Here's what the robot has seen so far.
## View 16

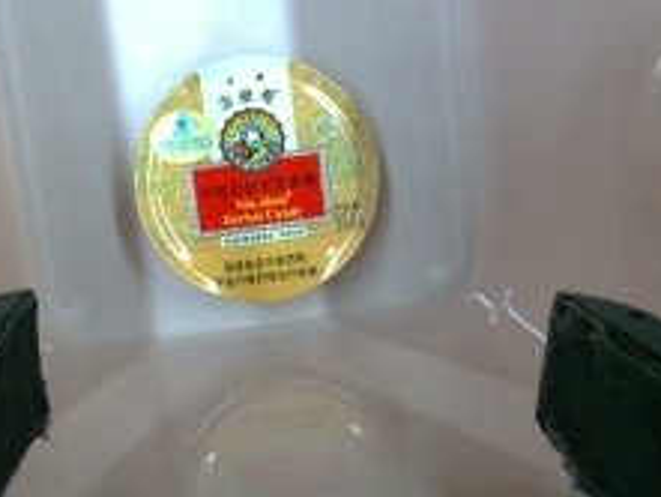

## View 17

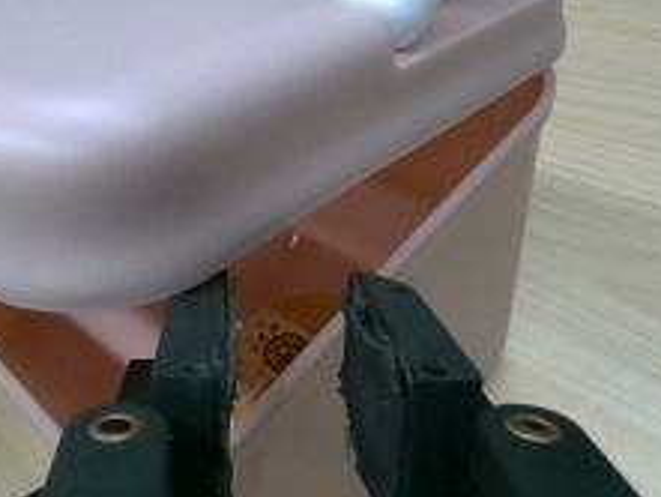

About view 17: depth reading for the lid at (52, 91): 8.0 centimeters.
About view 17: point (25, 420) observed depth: 26.8 centimeters.
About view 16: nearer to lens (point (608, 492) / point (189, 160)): Point (608, 492).
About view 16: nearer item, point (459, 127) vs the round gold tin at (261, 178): The round gold tin at (261, 178).
